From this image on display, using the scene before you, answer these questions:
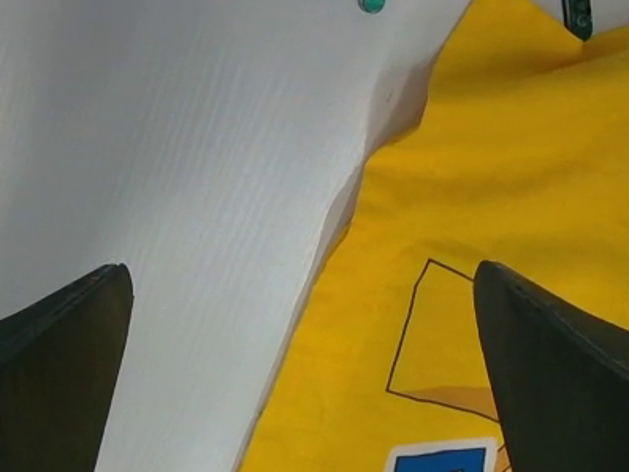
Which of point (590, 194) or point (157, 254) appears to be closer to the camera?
point (157, 254)

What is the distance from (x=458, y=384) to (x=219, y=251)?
178 millimetres

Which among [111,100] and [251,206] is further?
[251,206]

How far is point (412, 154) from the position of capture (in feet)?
1.11

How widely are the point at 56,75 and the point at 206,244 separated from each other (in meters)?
0.11

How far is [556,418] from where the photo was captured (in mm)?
103

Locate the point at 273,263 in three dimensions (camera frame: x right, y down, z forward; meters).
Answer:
(-0.023, 0.015, 0.345)

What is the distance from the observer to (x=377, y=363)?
38.0 cm

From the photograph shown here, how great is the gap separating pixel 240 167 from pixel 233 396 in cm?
13.8

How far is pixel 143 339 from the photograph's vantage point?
0.34 m

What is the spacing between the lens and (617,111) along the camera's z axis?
359mm

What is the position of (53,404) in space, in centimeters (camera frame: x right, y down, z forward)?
(-4.4, 2.8, 10.4)

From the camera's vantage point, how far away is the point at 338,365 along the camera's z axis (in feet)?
1.23

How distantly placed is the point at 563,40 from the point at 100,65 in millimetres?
245

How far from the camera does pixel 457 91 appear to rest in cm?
33.2

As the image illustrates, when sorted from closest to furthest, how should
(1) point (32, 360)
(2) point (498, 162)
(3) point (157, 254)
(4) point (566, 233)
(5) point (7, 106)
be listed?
(1) point (32, 360), (5) point (7, 106), (3) point (157, 254), (2) point (498, 162), (4) point (566, 233)

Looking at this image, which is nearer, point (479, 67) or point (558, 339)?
point (558, 339)

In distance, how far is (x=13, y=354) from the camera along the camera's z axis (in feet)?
0.29

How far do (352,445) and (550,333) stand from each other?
1.035 feet

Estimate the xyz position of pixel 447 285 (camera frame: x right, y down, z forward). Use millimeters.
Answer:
(79, 29, 373)

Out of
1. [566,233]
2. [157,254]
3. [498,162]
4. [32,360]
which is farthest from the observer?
[566,233]

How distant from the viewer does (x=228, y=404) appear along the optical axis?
1.210ft

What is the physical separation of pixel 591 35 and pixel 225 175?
21.7 cm
